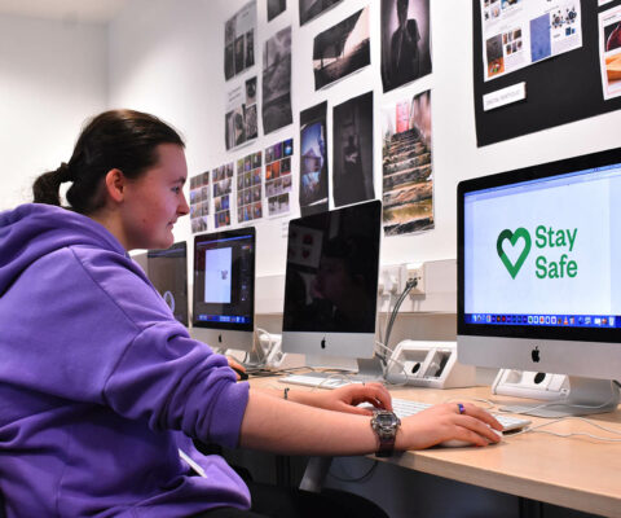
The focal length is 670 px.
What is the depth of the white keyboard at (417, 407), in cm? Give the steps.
Edge pixels: (392, 406), (526, 427)
Real size ≈ 27.1 cm
Apparent size = √((526 − 392)² + (427 − 406)²) = 136 px
Distance from the camera = focal length × real size ÷ apparent size = 670 × 27.1 ÷ 136 = 133.5 cm
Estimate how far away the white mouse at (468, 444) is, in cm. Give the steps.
Edge pixels: (442, 447), (503, 433)
Real size ≈ 10.1 cm
Apparent size = √((503 − 442)² + (447 − 433)²) = 63 px
Distance from the camera = focal length × real size ÷ apparent size = 670 × 10.1 ÷ 63 = 107.4 cm
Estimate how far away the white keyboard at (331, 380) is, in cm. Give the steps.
Edge pixels: (280, 380), (382, 380)
Real size ≈ 29.3 cm
Apparent size = 382 − 280 = 102 px
Distance from the camera = focal length × real size ÷ apparent size = 670 × 29.3 ÷ 102 = 192.5 cm
